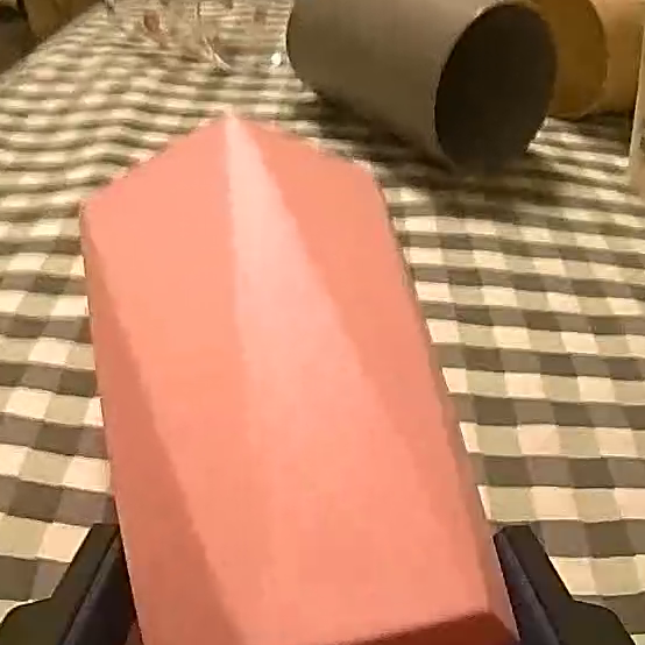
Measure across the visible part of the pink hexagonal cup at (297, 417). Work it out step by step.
True size ≈ 4.9 cm
Opposite edges: (112, 467), (441, 379)
Apparent size = √((441 - 112)² + (467 - 379)²) = 341 px
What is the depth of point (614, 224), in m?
0.245
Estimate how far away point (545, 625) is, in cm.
8.7
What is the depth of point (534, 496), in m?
0.151
